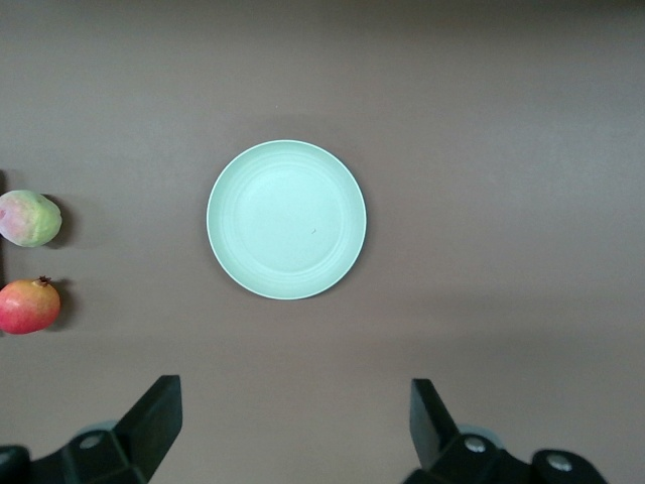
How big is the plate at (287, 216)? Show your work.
Actual size ≈ 22.6 cm
Edges: (207, 219), (366, 219)
Apparent size = 366 − 207 = 159 px
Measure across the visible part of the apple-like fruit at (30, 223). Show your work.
Actual size ≈ 7.6 cm
Edges: (30, 191), (30, 246)
Apparent size = 246 − 191 = 55 px
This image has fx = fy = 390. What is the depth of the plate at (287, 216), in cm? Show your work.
Distance from the camera = focal length × actual size / apparent size = 390 × 22.6 / 159 = 55.4 cm
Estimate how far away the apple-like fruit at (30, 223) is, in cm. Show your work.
Distance from the camera = focal length × actual size / apparent size = 390 × 7.6 / 55 = 53.9 cm
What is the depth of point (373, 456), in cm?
58.3
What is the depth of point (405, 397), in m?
0.576
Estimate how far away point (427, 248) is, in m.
0.570
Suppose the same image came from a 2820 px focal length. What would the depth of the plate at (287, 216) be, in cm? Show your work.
Distance from the camera = focal length × actual size / apparent size = 2820 × 22.6 / 159 = 400.8 cm
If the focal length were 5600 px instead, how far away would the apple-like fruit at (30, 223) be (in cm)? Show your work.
Distance from the camera = focal length × actual size / apparent size = 5600 × 7.6 / 55 = 773.8 cm
